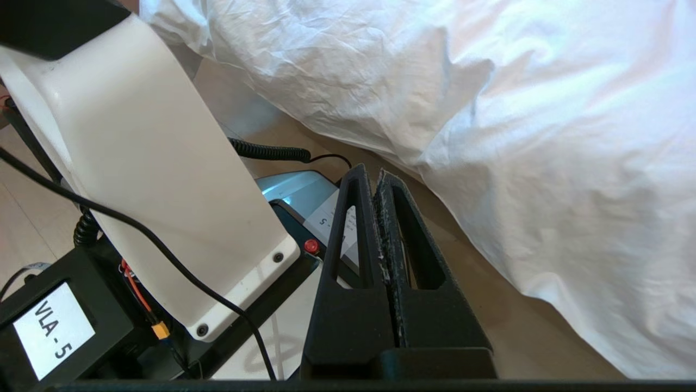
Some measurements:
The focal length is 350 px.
the spot at pixel column 92, row 344 → the spot at pixel column 667, row 261 length (centimeters) ... 51.0
farther from camera (the spot at pixel column 594, row 159 vs the spot at pixel column 484, row 227) ... spot at pixel column 484, row 227
the spot at pixel column 667, row 261 vs the spot at pixel column 173, row 78 nearer ... spot at pixel column 173, row 78
the spot at pixel column 92, row 344 z-depth (centimeters) ... 30.4
less depth (the spot at pixel column 407, row 110 vs the spot at pixel column 596, row 173) ... spot at pixel column 596, row 173
est. distance the spot at pixel column 173, row 78 to the spot at pixel column 407, row 110 (centimeters) ... 28.4
